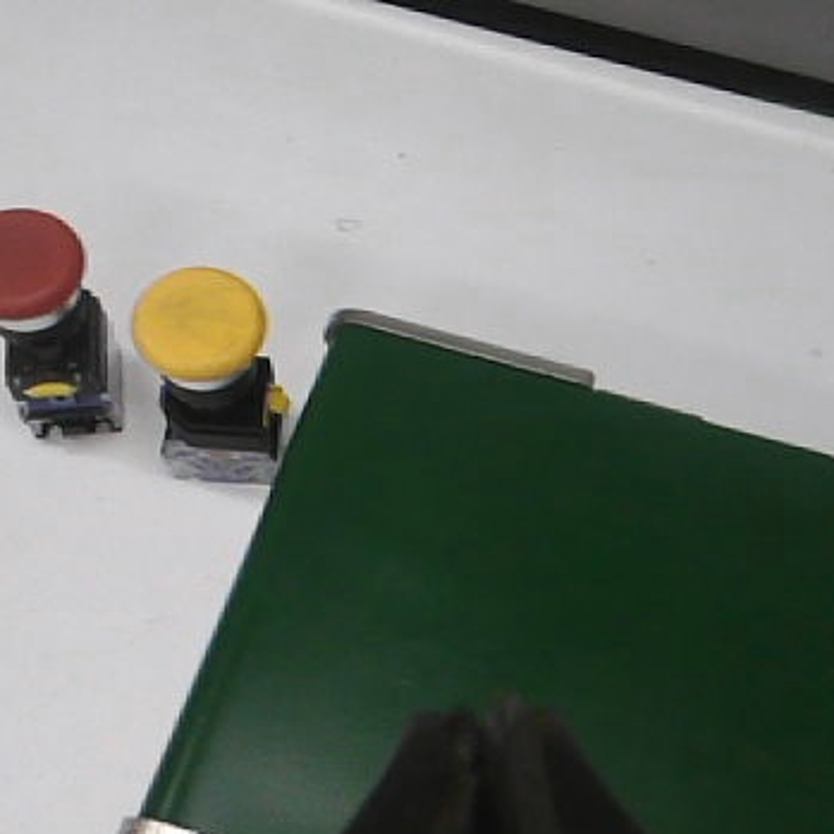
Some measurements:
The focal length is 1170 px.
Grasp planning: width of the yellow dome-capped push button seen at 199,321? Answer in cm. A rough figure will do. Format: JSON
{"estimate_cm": 4}
